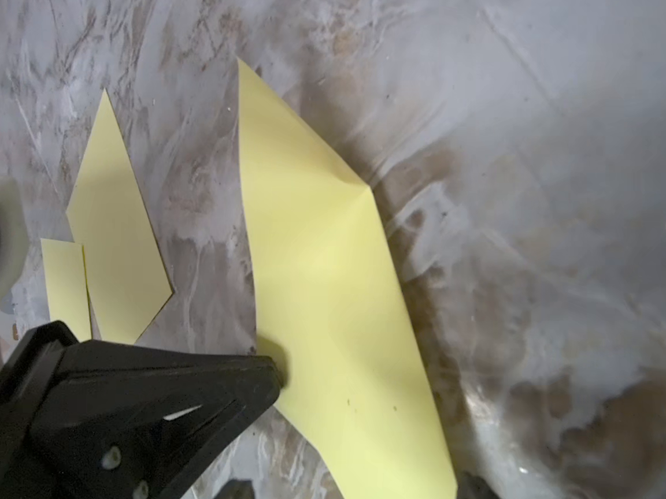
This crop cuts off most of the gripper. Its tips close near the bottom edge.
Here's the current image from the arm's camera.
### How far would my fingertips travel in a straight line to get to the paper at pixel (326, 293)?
Roughly 6.7 centimetres.

